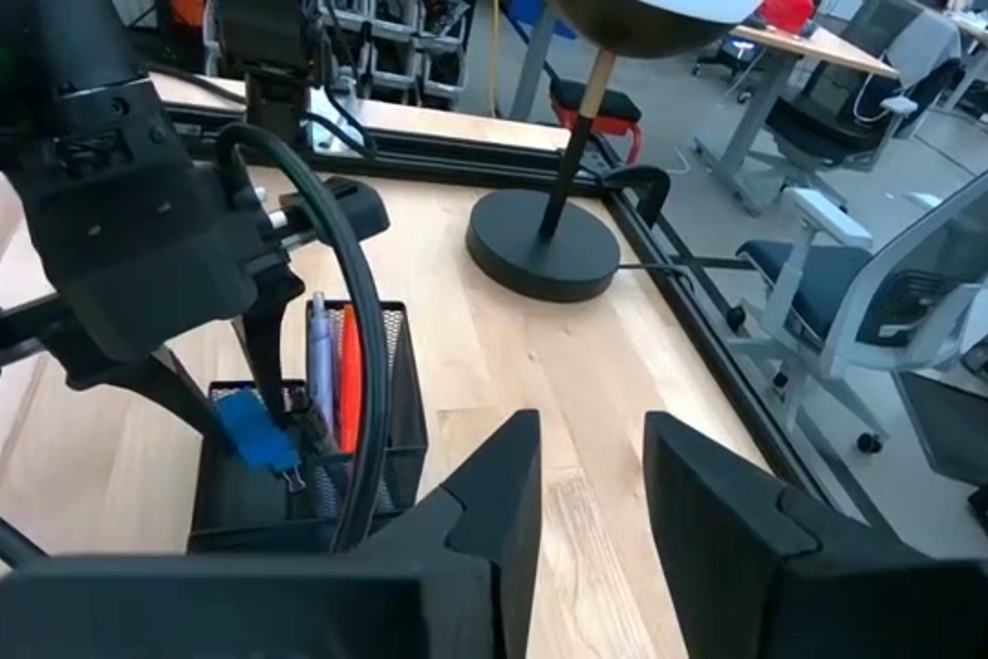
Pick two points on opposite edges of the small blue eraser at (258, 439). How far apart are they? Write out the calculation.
Actual span ≈ 4.4 cm
Edge pixels: (226, 397), (283, 471)
Span in the image = √((283 - 226)² + (471 - 397)²) = 93 px
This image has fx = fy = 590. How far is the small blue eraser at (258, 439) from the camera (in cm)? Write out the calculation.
Distance = focal length · actual span / span in the image = 590 · 4.4 / 93 = 27.9 cm
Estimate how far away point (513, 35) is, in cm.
342.5
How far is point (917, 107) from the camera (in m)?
2.707
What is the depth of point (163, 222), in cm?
18.4
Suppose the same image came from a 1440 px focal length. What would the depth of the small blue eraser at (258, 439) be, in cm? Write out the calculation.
Distance = focal length · actual span / span in the image = 1440 · 4.4 / 93 = 68.1 cm
